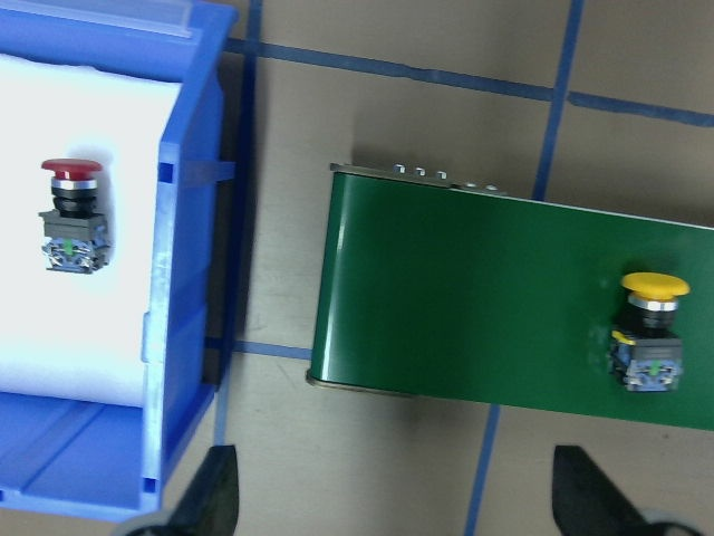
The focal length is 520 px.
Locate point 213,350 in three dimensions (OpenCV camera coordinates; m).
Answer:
(-0.126, 0.069, 0.447)

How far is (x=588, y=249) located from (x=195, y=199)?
0.274 meters

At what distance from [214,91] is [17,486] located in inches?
11.46

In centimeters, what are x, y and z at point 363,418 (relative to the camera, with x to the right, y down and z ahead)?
(0.3, 13.2, 46.3)

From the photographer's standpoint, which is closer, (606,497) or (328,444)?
(606,497)

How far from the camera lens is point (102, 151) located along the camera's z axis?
383 millimetres

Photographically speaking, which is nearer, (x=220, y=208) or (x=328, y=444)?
(x=220, y=208)

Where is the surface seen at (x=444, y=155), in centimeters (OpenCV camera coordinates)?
(6.8, -9.1, 41.4)

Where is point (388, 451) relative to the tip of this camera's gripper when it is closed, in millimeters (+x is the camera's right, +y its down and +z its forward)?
(14, 107, 310)

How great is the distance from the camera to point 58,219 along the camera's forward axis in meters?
0.362

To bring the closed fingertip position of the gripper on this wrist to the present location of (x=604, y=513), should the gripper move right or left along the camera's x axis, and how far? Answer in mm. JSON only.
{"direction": "right", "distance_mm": 42}

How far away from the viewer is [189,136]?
293 millimetres

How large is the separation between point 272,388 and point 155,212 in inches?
8.77

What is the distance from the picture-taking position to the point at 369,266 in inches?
14.24

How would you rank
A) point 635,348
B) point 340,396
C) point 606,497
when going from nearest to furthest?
point 606,497
point 635,348
point 340,396

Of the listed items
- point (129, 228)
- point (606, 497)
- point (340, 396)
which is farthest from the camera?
point (340, 396)

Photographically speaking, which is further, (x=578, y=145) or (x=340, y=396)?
(x=340, y=396)

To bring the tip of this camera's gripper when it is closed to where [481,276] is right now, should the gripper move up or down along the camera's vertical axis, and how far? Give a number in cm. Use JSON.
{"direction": "up", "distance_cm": 5.3}

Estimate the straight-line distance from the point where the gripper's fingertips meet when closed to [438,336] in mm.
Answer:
218

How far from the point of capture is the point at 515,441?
0.469 metres

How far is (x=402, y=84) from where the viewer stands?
0.402 m

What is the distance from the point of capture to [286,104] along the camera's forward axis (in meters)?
0.404

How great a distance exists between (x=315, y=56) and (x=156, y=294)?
0.221 m

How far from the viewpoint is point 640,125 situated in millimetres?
411

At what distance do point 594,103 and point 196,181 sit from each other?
308mm

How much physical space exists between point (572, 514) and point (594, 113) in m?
0.358

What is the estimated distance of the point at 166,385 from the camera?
312 mm
